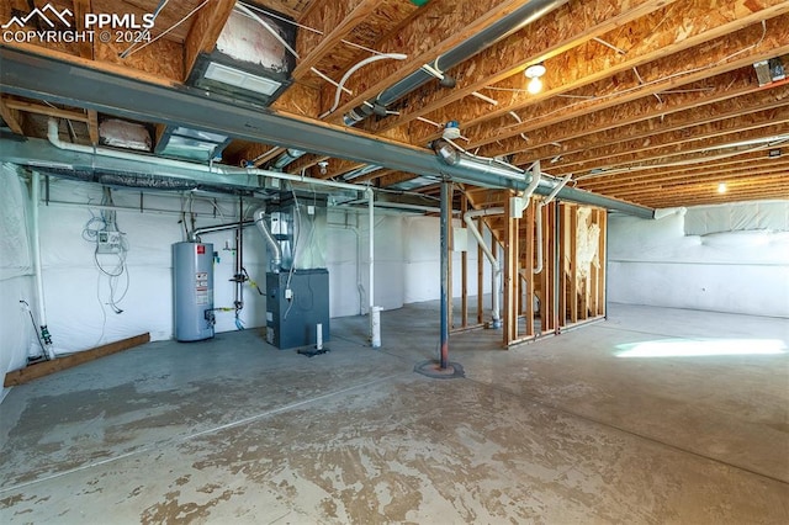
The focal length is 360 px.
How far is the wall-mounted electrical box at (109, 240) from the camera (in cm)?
447.3
